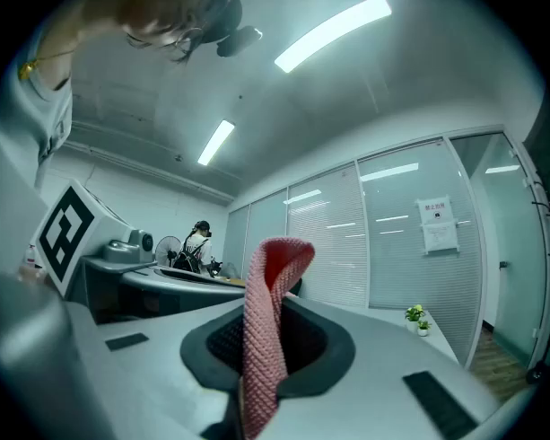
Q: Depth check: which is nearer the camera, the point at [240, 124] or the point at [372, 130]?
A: The point at [372, 130]
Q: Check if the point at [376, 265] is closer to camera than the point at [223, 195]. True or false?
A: True
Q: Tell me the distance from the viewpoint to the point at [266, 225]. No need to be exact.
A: 2.2 meters
